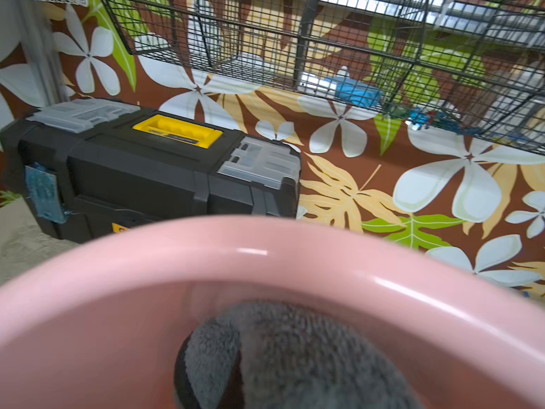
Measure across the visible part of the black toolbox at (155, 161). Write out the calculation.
Real size ≈ 41.1 cm
Edge pixels: (3, 180), (288, 146)
Size in pixels = √((288 - 3)² + (180 - 146)²) = 287 px
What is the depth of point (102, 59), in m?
0.463
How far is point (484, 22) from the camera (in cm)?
29.8
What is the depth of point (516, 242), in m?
0.467
